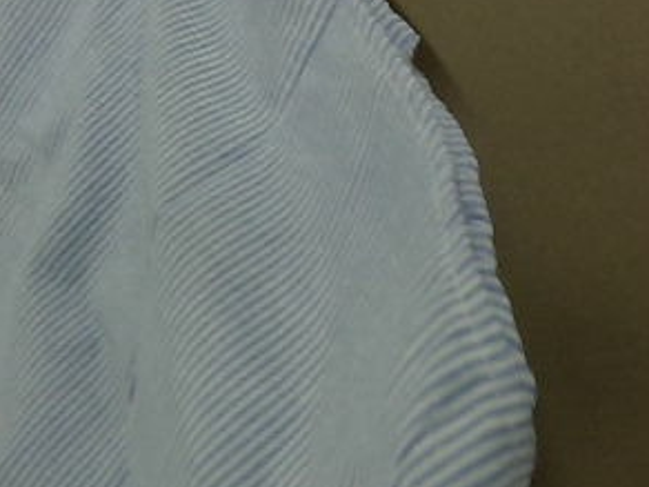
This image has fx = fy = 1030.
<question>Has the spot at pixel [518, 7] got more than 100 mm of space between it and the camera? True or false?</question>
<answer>True.</answer>
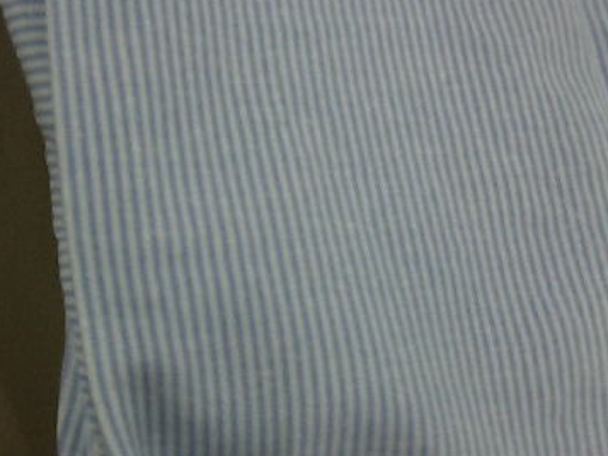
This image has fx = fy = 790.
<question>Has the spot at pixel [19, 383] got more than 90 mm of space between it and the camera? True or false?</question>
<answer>True.</answer>
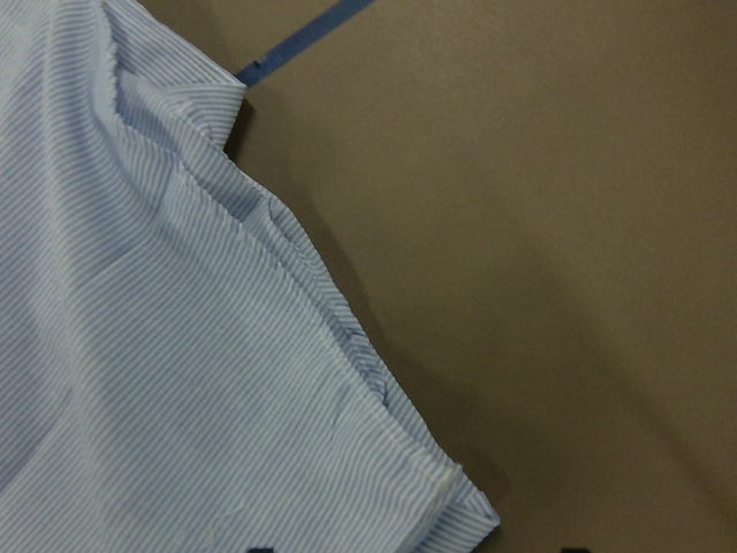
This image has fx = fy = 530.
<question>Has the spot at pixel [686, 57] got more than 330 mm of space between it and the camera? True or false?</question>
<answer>False.</answer>
